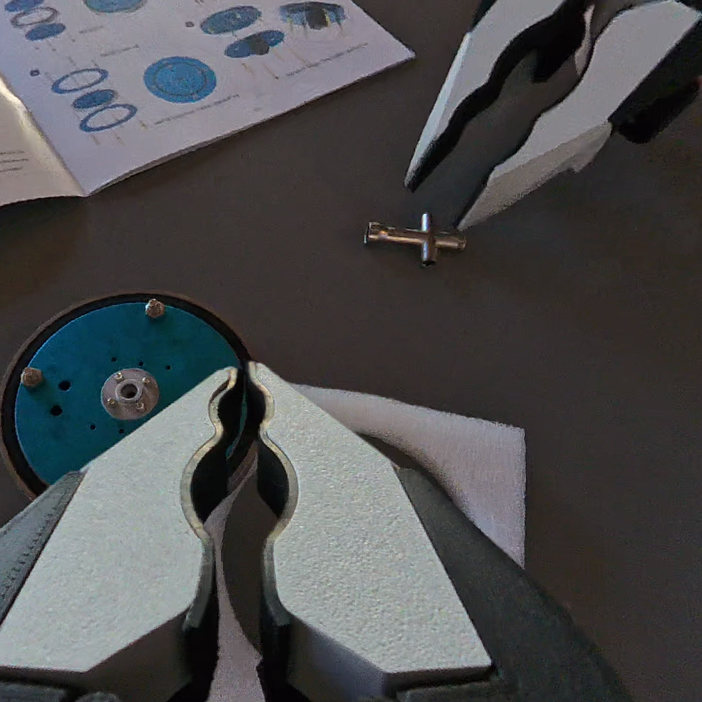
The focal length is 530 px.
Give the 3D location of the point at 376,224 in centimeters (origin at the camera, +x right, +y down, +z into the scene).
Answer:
(0.7, -5.6, 26.5)

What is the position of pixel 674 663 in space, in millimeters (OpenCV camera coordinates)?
(108, 109, 197)

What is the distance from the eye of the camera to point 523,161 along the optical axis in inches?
9.99

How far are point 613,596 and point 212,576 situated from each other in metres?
0.18

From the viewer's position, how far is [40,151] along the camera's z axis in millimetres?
255

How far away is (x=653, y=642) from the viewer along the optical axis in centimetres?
19.9

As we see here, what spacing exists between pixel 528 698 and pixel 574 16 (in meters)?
0.28

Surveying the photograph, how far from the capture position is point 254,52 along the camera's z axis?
1.071 feet

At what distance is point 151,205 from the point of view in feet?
0.84

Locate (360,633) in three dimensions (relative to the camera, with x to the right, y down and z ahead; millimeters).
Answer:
(1, 36, 65)

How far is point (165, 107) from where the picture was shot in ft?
0.95

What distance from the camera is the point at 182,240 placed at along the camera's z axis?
24.8cm

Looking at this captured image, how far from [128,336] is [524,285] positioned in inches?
7.15

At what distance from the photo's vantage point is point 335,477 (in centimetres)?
9.3

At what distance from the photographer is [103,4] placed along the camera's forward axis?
0.33 metres
